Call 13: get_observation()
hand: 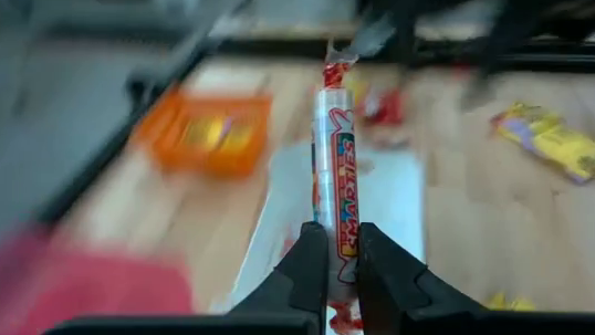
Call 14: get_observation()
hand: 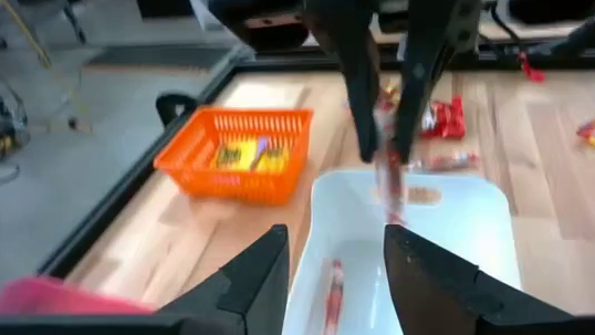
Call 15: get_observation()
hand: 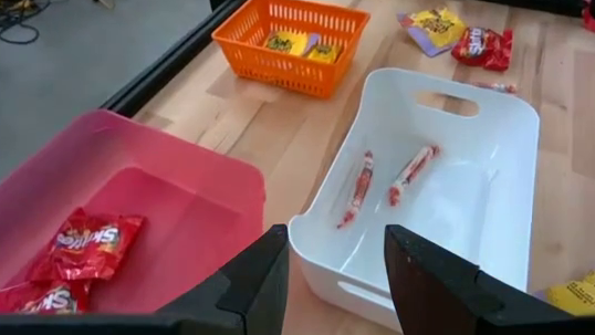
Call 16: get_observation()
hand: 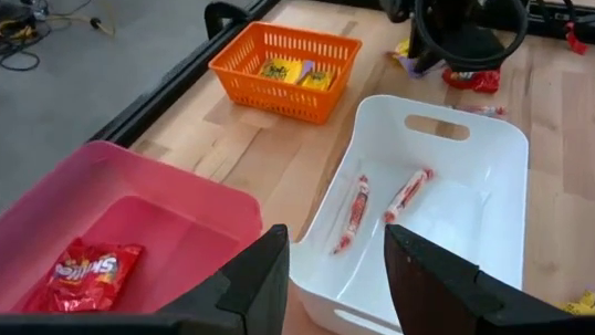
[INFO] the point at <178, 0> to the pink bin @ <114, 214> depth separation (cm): 230.9
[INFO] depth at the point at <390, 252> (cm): 9.8
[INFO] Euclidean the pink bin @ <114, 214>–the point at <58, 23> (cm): 283.8
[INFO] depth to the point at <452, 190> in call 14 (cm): 26.5
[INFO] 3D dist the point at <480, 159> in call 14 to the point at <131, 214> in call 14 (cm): 39.8
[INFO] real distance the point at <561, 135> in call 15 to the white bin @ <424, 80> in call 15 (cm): 17.9
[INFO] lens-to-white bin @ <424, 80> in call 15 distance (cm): 30.7
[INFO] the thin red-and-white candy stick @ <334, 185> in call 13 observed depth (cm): 10.7
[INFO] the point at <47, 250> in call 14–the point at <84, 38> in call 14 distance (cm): 317.2
